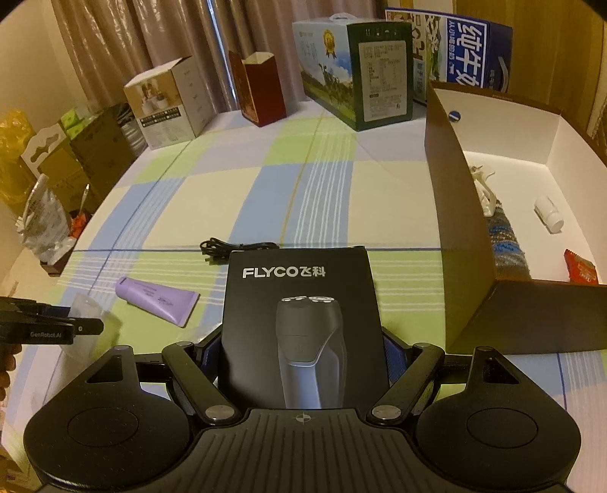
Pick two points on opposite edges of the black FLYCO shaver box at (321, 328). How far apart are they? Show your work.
True span ≈ 6.7 cm
Edges: (222, 325), (381, 330)
Apparent span = √((381 - 222)² + (330 - 325)²) = 159 px
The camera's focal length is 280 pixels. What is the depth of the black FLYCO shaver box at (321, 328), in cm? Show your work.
Depth = focal length × true span / apparent span = 280 × 6.7 / 159 = 11.8 cm
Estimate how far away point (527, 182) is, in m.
0.321
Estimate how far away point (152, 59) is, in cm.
106.7
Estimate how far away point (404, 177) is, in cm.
36.5
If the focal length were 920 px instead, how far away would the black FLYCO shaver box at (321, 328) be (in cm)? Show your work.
Depth = focal length × true span / apparent span = 920 × 6.7 / 159 = 38.8 cm
